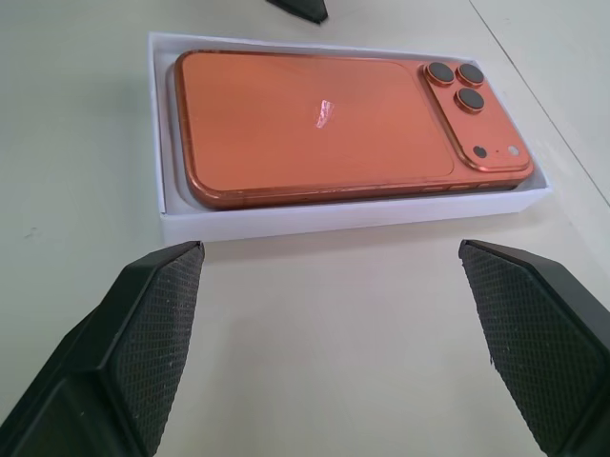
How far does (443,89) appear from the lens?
20.2 centimetres

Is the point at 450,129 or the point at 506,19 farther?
the point at 506,19

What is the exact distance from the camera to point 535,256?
0.255 ft

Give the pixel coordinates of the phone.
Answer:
(323,123)

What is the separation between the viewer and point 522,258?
0.252 ft

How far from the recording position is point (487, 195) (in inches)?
7.30

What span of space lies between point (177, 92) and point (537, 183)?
194mm

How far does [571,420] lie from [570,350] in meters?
0.01

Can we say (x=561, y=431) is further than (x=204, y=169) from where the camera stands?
No

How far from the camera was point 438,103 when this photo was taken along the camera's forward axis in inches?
7.74

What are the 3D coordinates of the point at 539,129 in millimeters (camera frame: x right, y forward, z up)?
(167, 259, 69)

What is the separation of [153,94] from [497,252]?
0.472ft

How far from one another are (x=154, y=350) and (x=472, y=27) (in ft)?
1.10

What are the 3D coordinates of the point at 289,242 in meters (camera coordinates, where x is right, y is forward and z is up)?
(-0.005, 0.166, -0.006)

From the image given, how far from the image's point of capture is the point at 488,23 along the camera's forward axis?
305mm

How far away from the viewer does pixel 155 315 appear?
6.9cm

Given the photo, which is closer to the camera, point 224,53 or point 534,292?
point 534,292

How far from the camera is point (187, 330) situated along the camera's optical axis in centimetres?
8.8

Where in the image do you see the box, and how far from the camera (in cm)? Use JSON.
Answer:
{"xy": [286, 224], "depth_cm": 15.6}
